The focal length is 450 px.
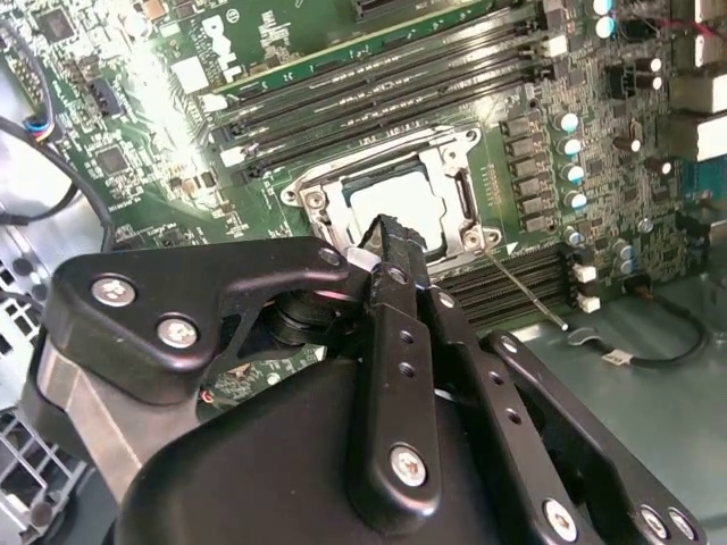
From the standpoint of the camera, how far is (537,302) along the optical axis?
25.1 centimetres

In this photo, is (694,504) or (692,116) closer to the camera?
(694,504)

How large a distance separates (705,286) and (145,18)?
29.6 cm

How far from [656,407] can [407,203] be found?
14.6 cm

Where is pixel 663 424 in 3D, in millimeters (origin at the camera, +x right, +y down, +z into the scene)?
(129, 66, 190)

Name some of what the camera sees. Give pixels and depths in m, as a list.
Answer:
- thin locking lever [525,290]: 0.250 m

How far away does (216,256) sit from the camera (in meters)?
0.090

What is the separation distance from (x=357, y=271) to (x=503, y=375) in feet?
0.153

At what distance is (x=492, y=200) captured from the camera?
0.233 meters

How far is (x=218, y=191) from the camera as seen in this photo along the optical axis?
0.734 ft

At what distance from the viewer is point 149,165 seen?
217 millimetres

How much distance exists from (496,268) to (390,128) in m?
0.097

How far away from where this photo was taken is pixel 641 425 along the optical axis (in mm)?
193

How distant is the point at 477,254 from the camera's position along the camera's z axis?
0.794 feet

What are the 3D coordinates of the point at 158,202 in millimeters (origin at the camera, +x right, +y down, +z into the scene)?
(-102, -34, 225)

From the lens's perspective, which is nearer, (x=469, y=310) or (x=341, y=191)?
(x=341, y=191)

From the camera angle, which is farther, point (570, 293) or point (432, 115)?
point (570, 293)

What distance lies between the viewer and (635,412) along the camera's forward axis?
0.653ft
